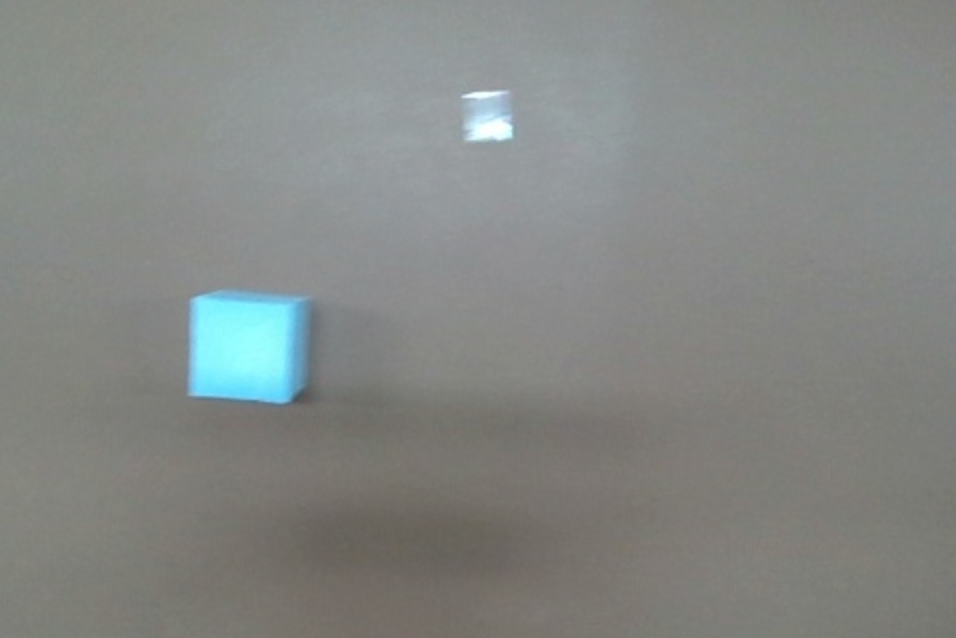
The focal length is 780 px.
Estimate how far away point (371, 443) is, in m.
0.541
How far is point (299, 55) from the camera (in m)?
0.481
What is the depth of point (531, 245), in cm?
50.8
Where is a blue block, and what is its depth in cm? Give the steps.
Location: (251, 337)
Endpoints: (191, 345), (307, 349)
Apparent size = sqrt((307 - 191)^2 + (349 - 345)^2) = 116 px
Physical size ≈ 7.2 cm
Depth = focal length * physical size / apparent size = 780 * 7.2 / 116 = 48.4 cm
